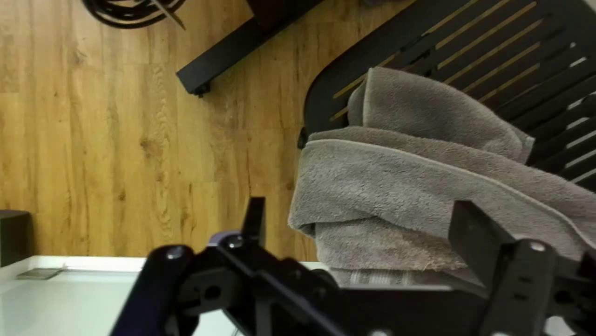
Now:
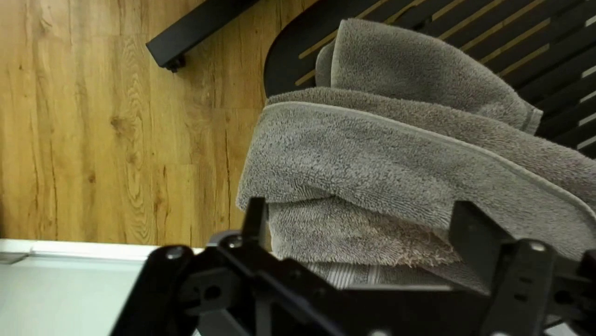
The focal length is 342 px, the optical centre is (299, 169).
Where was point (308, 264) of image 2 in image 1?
[352, 271]
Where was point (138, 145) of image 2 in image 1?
[165, 164]
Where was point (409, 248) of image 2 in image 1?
[435, 256]
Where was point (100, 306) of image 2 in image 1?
hidden
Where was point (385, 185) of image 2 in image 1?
[417, 209]
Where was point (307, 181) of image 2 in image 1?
[355, 206]
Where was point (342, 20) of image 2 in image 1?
[370, 68]
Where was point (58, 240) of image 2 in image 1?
[90, 255]
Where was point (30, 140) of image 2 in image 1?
[64, 161]
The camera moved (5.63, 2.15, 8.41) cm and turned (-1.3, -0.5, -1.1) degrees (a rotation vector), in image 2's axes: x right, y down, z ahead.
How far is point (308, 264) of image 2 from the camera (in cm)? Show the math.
Same point in image 1: (352, 271)
Lens distortion: small
Without the rotation = (352, 271) rotated by (1.3, 0.5, 1.1) degrees = (353, 264)
Shift in x = 353 - 308 = 45 px
Pixels from centre = 353 - 299 = 54 px
Depth = (focal length × move right - pixels from centre × move ahead) / shift = (342 × 5.63 - 54 × 8.41) / 45 = (1925.46 - 454.14) / 45 = 1471.32 / 45 = 32.7 cm
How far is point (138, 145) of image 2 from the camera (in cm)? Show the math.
Same point in image 1: (165, 164)
Lens distortion: small
Without the rotation = (165, 164) rotated by (1.3, 0.5, 1.1) degrees = (169, 154)
Shift in x = 169 - 138 = 31 px
Pixels from centre = 169 - 299 = -130 px
Depth = (focal length × move right - pixels from centre × move ahead) / shift = (342 × 5.63 - (-130) × 8.41) / 31 = (1925.46 - (-1093.3)) / 31 = 3018.76 / 31 = 97.4 cm
